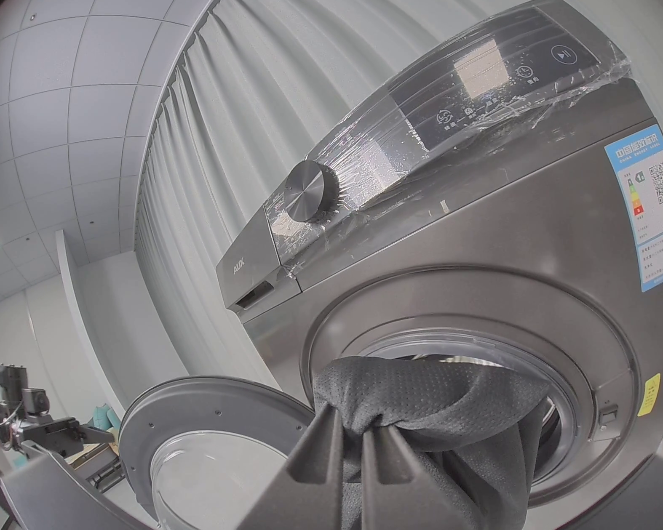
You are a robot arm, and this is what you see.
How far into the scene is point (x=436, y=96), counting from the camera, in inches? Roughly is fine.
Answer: Approx. 5 in
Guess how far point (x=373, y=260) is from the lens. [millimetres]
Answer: Approx. 196 mm
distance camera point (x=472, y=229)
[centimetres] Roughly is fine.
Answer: Approx. 14 cm
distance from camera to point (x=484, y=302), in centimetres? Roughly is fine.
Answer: Approx. 16 cm
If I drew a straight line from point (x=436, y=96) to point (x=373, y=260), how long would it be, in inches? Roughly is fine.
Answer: Approx. 6 in
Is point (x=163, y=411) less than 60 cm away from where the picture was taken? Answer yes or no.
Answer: Yes
